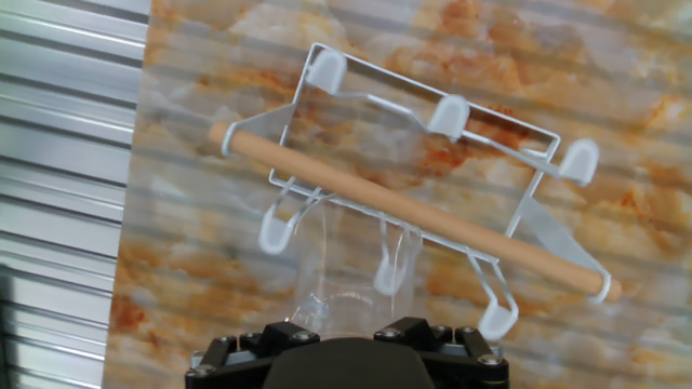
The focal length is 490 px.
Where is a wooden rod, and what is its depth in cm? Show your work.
Pixel: (289, 161)
Opposite edges: (231, 139), (601, 286)
Span in pixels = sqrt((601 - 231)^2 + (286 - 139)^2) = 398 px
True span: about 22.5 cm
Depth = focal length * true span / span in pixels = 490 * 22.5 / 398 = 27.7 cm
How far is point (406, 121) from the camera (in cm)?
45.2
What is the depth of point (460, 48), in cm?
43.2
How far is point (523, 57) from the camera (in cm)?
43.0
